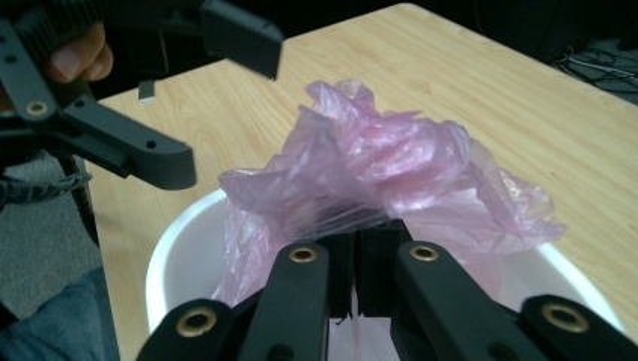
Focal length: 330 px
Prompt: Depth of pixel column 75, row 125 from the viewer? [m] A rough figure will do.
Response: The camera is 0.10 metres from pixel column 75, row 125.

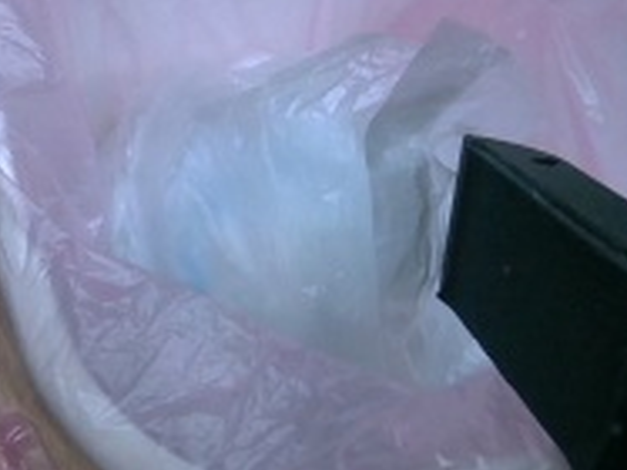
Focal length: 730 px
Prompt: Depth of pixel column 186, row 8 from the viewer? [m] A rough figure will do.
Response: The camera is 0.21 metres from pixel column 186, row 8.

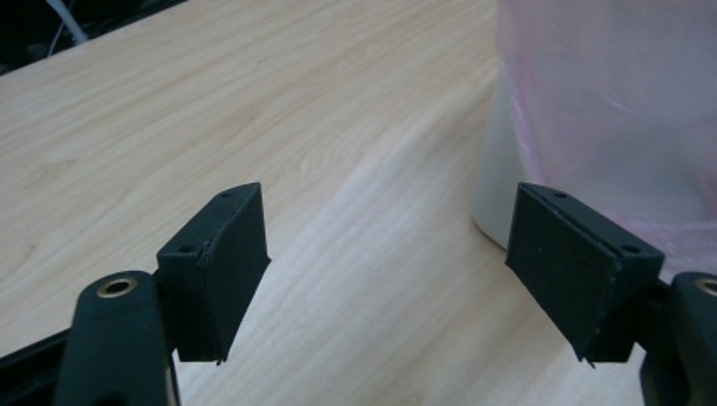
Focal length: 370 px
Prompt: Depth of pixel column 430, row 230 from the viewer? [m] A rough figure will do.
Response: The camera is 0.22 metres from pixel column 430, row 230.

